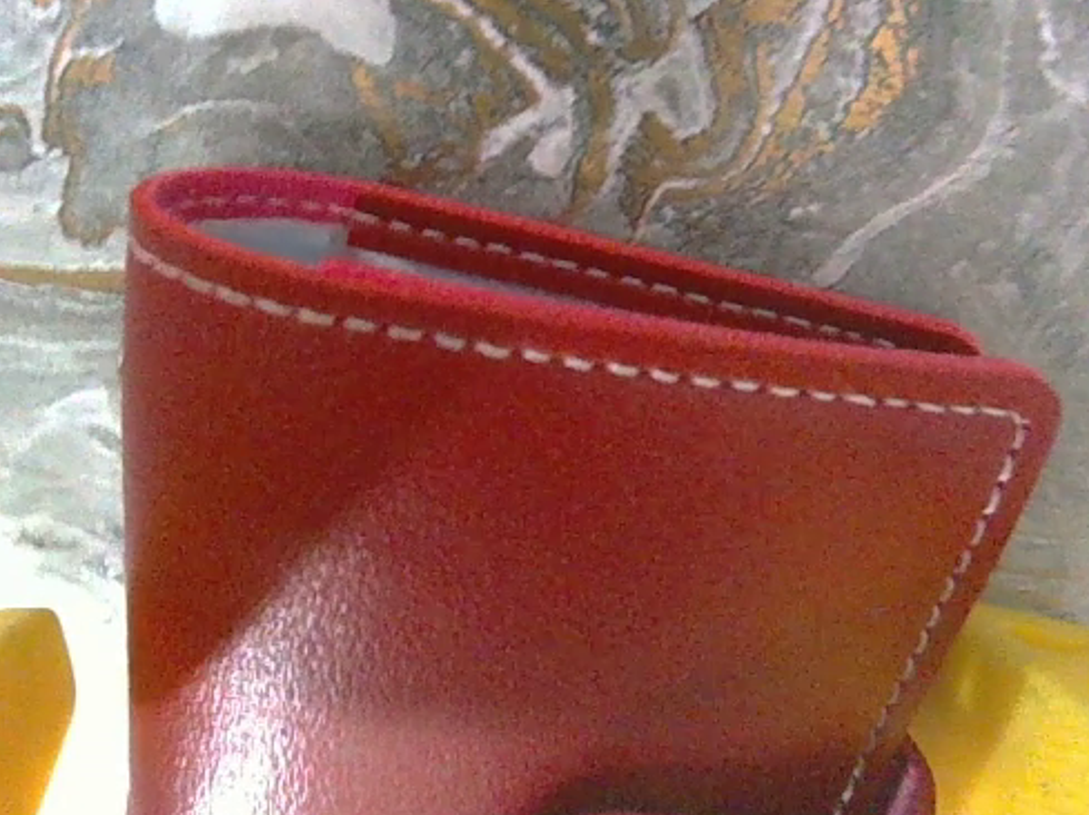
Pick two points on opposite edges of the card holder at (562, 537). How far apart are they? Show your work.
True span ≈ 7.3 cm
Edge pixels: (125, 508), (1023, 508)
Span in the image = 1023 - 125 = 898 px
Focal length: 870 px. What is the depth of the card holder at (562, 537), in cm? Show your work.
Depth = focal length * true span / span in the image = 870 * 7.3 / 898 = 7.1 cm
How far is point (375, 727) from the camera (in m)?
0.072
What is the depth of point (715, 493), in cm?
6.4
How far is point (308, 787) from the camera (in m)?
0.076
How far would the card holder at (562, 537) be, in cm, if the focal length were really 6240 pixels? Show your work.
Depth = focal length * true span / span in the image = 6240 * 7.3 / 898 = 50.7 cm
